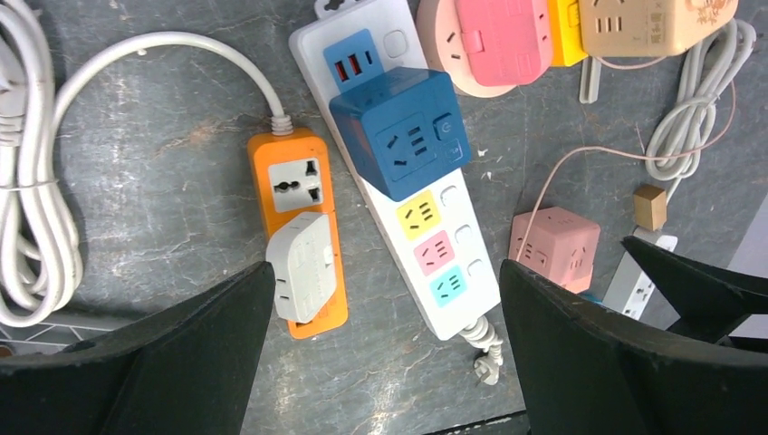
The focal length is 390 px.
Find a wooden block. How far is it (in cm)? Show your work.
Location: (648, 194)
Opposite edges: (650, 185), (650, 230)
Size in the image = 230 - 185 = 45 px
Real size: about 5.7 cm
Depth = focal length * real size / size in the image = 390 * 5.7 / 45 = 49.4 cm
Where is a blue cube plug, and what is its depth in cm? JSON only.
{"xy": [396, 113], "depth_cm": 21.3}
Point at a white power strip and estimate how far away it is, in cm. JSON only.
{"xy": [455, 285], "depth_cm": 36.5}
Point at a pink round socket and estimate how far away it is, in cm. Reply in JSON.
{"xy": [438, 27], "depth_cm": 26.7}
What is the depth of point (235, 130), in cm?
26.4
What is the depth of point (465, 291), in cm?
37.3
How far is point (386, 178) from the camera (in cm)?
22.5
